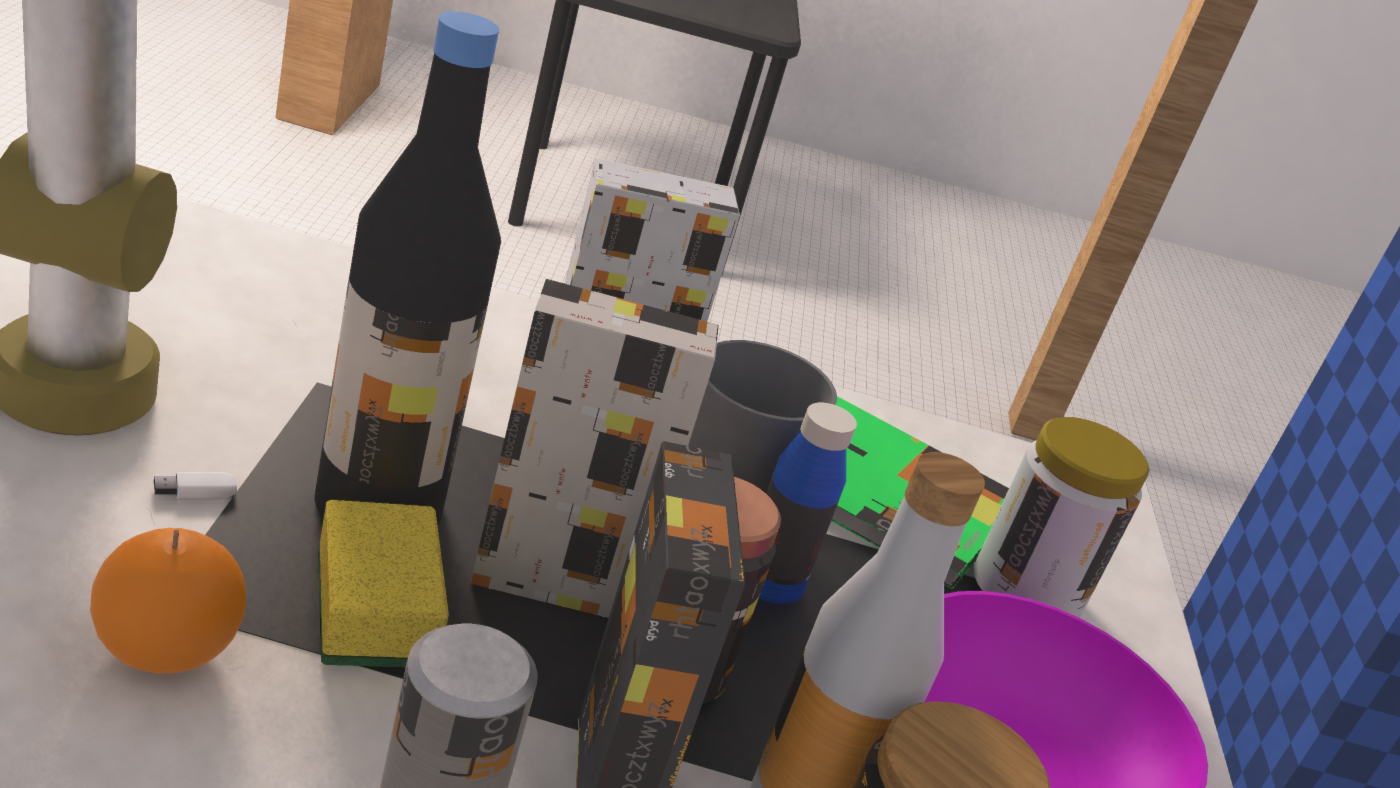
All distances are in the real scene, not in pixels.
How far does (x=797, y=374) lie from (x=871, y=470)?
4.72 inches

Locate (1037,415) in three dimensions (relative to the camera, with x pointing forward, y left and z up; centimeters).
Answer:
(249.2, -57.2, -3.6)

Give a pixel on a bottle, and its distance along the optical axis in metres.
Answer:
[807, 497], 0.856 metres

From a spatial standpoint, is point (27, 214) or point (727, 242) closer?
point (27, 214)

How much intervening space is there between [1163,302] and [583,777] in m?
2.733

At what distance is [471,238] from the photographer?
762 millimetres

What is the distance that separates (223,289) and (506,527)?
0.348m

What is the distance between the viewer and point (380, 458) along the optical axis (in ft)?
2.679

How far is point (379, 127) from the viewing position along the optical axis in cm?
289.5

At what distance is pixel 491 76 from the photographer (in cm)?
328.0

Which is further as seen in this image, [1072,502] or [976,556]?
[976,556]

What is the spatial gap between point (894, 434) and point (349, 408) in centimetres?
43.3

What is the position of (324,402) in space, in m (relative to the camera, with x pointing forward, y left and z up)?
(0.950, 0.243, -0.005)

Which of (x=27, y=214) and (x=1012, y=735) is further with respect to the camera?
(x=27, y=214)

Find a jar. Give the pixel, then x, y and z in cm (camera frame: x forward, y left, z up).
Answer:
(1063, 515), at (90.0, -22.3, -7.4)

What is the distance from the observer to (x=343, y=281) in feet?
3.564

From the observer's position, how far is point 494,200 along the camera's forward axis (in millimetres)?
2755

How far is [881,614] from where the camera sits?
64.3 centimetres

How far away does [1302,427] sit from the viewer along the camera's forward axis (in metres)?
1.924
